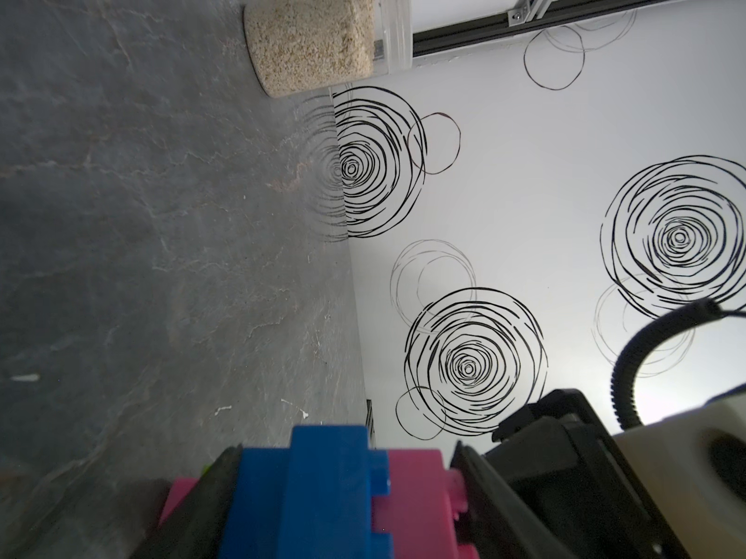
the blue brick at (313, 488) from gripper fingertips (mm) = 31
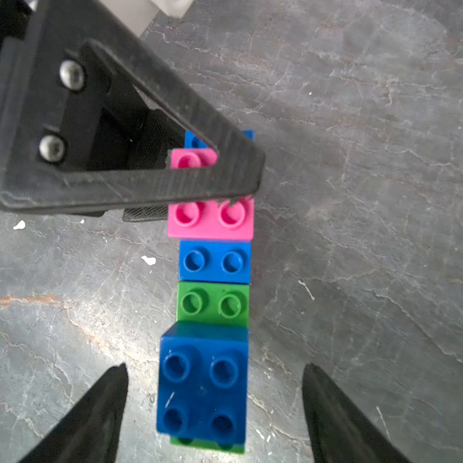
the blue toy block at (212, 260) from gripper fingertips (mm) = 41
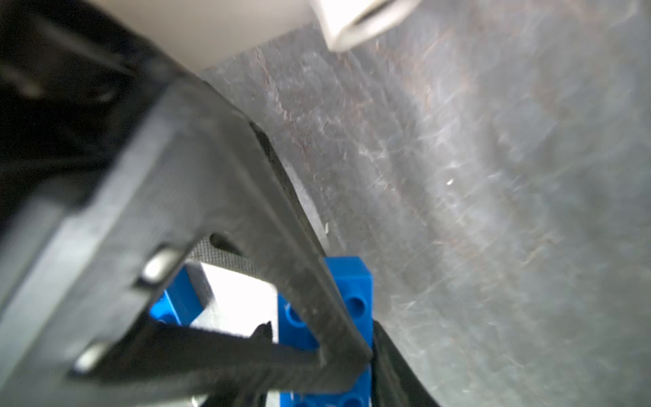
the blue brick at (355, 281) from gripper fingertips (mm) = 33
